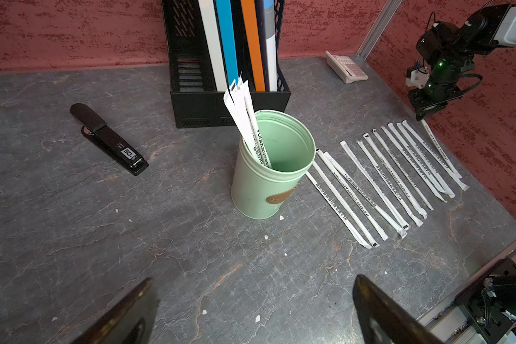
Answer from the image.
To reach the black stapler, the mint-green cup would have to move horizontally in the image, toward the left.
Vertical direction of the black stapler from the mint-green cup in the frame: up
